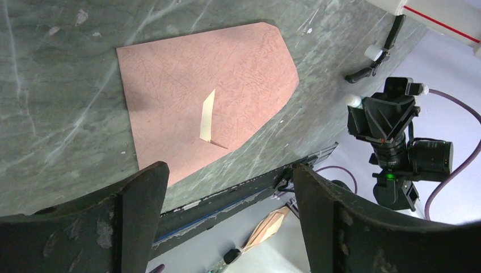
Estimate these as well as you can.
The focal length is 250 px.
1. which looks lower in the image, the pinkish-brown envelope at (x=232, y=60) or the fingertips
the fingertips
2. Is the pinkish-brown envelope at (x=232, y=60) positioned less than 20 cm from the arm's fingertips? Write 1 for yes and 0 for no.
1
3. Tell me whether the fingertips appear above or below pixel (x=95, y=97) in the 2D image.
below
